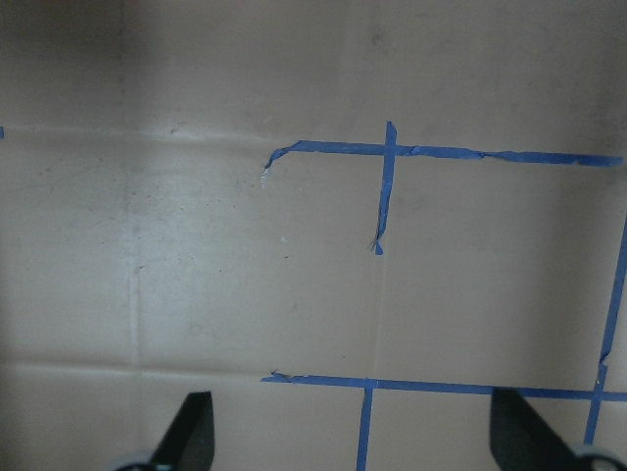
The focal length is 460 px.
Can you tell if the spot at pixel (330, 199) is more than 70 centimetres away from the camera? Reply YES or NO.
NO.

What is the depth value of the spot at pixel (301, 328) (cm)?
47.0 centimetres.

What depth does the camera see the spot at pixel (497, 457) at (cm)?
13.9 centimetres.

